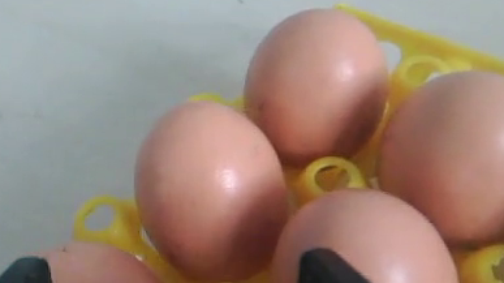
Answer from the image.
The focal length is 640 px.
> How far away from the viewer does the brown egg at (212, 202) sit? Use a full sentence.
The brown egg at (212, 202) sits 6.4 inches from the camera.
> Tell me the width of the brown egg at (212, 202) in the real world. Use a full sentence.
The estimated width of the brown egg at (212, 202) is 1.6 inches.
